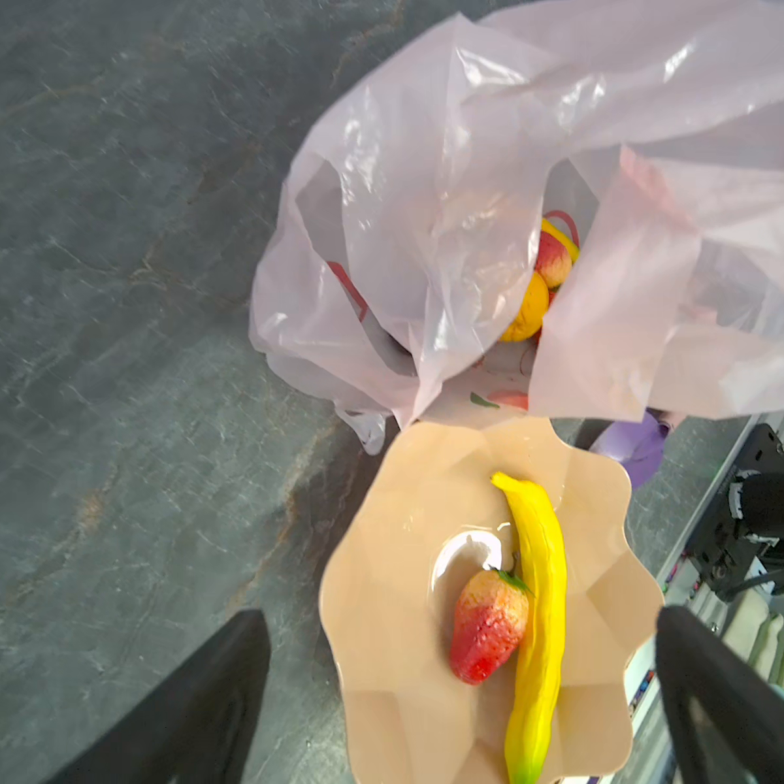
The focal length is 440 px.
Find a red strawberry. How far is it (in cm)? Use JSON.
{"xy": [487, 628], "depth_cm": 29.1}
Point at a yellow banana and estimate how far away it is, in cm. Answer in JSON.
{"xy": [538, 610], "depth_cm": 30.3}
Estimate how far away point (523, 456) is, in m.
0.344
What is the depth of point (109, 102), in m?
0.316
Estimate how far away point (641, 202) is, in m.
0.156
